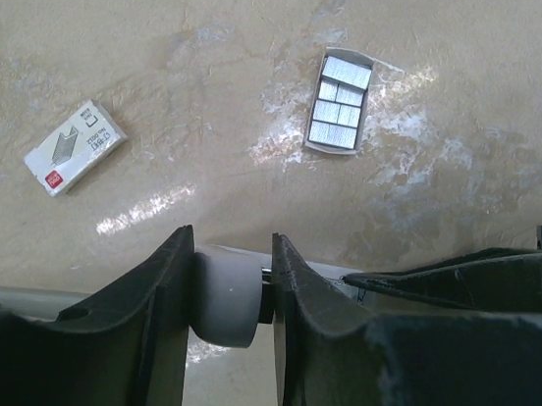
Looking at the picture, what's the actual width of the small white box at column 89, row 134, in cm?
I'd put it at 3.0 centimetres.
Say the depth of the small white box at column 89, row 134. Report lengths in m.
Around 0.220 metres.
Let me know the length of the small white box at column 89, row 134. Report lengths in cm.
That's around 5.5 centimetres.
